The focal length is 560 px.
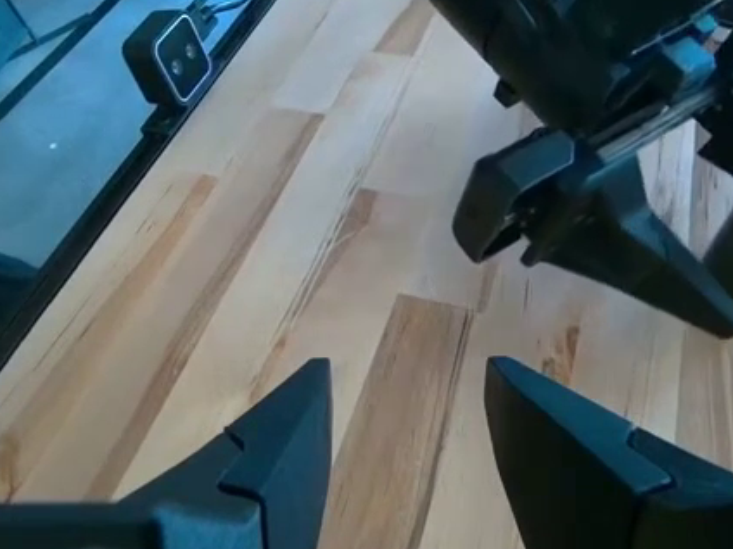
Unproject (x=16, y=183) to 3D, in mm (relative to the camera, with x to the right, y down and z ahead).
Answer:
(-999, -259, 1584)

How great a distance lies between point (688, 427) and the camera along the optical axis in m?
0.230

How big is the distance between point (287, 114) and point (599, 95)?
219mm

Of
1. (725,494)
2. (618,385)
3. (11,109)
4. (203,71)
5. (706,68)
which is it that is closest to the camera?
(725,494)

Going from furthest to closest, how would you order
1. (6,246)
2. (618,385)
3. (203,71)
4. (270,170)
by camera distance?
1. (6,246)
2. (203,71)
3. (270,170)
4. (618,385)

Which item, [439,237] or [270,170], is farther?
[270,170]

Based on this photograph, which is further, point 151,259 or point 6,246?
point 6,246

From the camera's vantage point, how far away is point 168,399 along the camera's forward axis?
0.264 m

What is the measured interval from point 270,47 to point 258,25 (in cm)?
3.5

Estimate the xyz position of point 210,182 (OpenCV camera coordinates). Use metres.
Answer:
(-0.096, -0.057, 0.345)

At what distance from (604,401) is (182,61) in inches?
12.69

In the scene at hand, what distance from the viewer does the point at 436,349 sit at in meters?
0.264

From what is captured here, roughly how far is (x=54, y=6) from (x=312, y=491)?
8.677 ft

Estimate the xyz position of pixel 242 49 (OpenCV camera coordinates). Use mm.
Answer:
(-93, -170, 422)

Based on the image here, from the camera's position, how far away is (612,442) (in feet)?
0.224

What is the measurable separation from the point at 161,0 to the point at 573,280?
7.437 feet

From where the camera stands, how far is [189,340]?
281 millimetres

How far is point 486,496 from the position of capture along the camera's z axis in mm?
224

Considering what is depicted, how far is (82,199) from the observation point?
4.957ft

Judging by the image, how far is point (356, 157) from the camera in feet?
1.124

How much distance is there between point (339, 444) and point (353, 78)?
0.255m

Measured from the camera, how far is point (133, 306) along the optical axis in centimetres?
29.7

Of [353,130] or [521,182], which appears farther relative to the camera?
[353,130]
